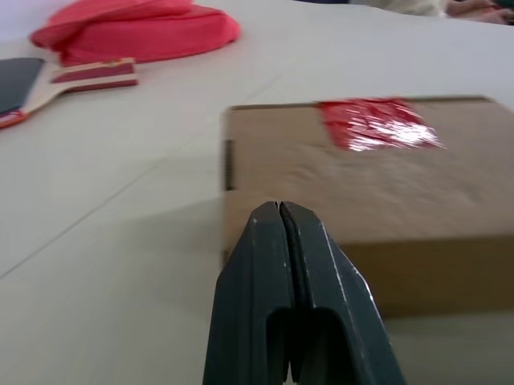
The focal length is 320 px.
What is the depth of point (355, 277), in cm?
6.3
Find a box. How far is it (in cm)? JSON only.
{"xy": [420, 216], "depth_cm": 10.1}
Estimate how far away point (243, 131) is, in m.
0.153
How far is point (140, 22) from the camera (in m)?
0.373
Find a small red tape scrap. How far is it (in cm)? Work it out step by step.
Location: (361, 124)
Opposite edges: (326, 126), (423, 121)
Apparent size = sqrt((423 - 326)^2 + (126 - 121)^2) = 97 px
Physical size: about 4.5 cm
Distance = focal length * physical size / apparent size = 320 * 4.5 / 97 = 14.8 cm
